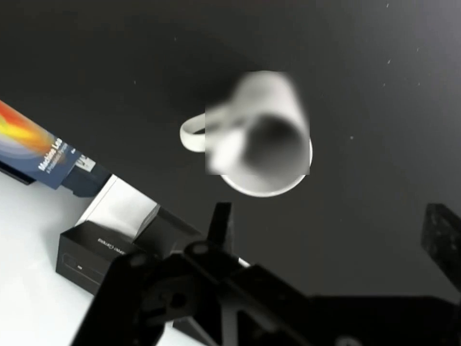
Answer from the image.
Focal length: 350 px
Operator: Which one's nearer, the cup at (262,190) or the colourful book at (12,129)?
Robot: The cup is the nearer one.
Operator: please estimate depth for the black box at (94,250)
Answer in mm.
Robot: I'd say 708 mm.
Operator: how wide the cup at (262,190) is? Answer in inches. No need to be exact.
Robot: roughly 4 in
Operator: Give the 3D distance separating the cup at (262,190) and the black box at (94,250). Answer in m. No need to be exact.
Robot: Best guess: 0.53 m.
